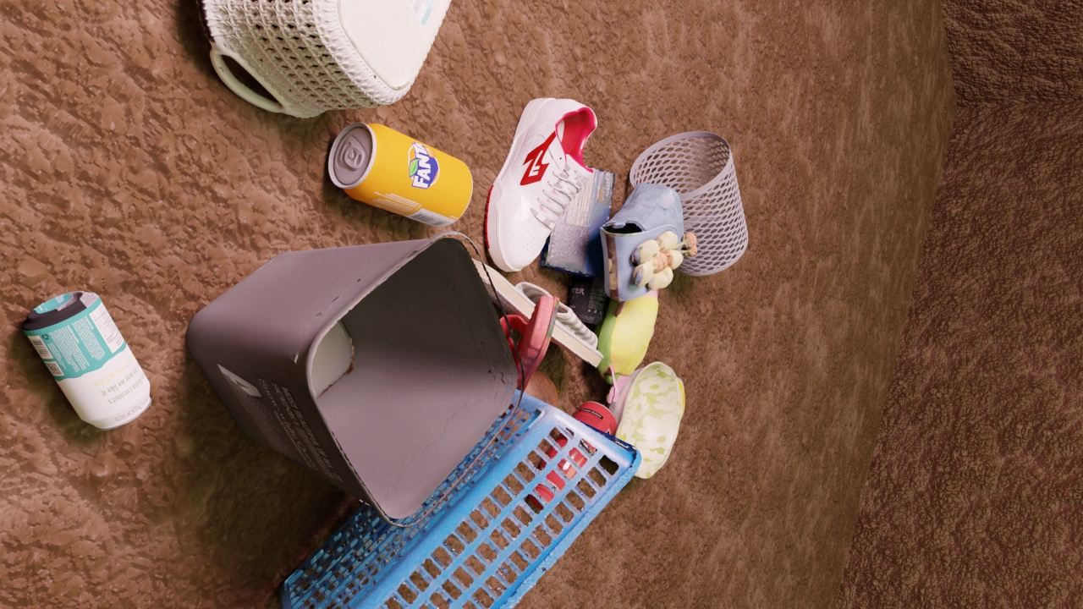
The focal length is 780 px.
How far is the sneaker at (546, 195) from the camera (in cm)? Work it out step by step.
Edges: (574, 100), (502, 271)
Real size across the line of sight: about 23.6 cm
Apparent size = sqrt((574 - 502)^2 + (271 - 100)^2) = 186 px
Depth = focal length * real size / apparent size = 780 * 23.6 / 186 = 99.0 cm
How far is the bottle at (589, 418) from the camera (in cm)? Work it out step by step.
Edges: (610, 410), (526, 500)
Real size across the line of sight: about 17.8 cm
Apparent size = sqrt((610 - 526)^2 + (500 - 410)^2) = 123 px
Depth = focal length * real size / apparent size = 780 * 17.8 / 123 = 112.9 cm
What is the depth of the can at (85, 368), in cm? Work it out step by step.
Edges: (53, 297), (127, 423)
Real size across the line of sight: about 11.2 cm
Apparent size = sqrt((127 - 53)^2 + (423 - 297)^2) = 146 px
Depth = focal length * real size / apparent size = 780 * 11.2 / 146 = 59.8 cm
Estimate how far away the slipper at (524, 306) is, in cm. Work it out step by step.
Edges: (474, 263), (603, 355)
Real size across the line of sight: about 20.2 cm
Apparent size = sqrt((603 - 474)^2 + (355 - 263)^2) = 158 px
Depth = focal length * real size / apparent size = 780 * 20.2 / 158 = 99.7 cm
